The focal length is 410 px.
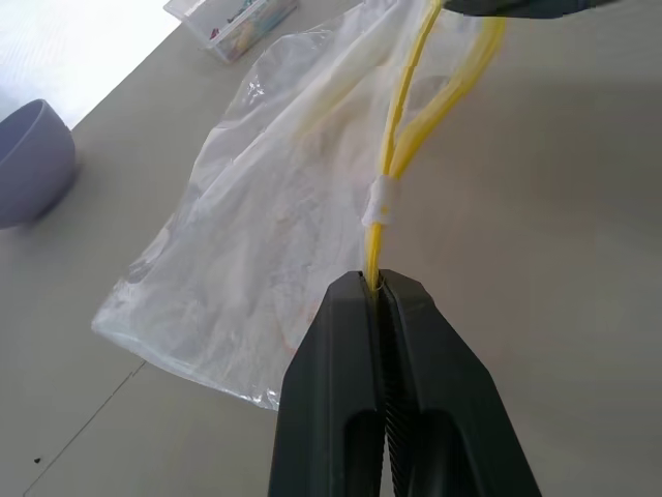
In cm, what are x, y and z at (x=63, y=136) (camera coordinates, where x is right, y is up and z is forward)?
(-24.8, 10.6, 37.4)

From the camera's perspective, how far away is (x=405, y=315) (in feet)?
0.237

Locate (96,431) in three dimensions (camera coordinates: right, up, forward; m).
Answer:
(-0.111, -0.085, 0.191)

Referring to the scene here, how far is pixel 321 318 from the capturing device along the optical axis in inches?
2.91

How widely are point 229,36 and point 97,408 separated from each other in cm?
30.8

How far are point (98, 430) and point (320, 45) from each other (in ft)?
0.769

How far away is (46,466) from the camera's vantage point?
19.7 centimetres

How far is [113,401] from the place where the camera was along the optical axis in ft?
0.636

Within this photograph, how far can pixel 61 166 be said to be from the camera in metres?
0.372

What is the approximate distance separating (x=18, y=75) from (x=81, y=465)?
2.252ft

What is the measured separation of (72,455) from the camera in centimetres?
19.1

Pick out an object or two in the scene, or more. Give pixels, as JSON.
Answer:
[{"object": "clear plastic bag", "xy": [280, 198]}]

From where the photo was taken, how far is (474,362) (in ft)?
0.211

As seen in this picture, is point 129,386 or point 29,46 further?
point 29,46

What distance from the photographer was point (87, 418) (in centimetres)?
19.8

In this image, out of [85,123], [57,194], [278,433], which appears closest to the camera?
[278,433]

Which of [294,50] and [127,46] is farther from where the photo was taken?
[127,46]
